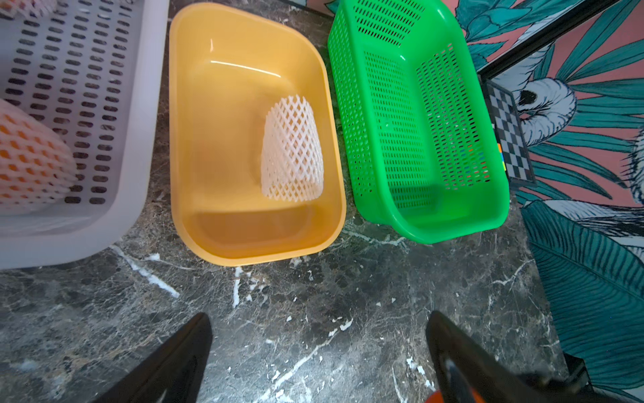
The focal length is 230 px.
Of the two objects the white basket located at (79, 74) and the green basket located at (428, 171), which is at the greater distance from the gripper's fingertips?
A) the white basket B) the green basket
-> B)
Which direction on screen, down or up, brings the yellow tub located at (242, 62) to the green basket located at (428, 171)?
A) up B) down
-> B)
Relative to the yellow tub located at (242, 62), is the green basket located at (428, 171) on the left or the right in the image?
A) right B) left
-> A)
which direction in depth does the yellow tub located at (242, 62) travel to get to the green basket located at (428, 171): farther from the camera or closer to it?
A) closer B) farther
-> B)
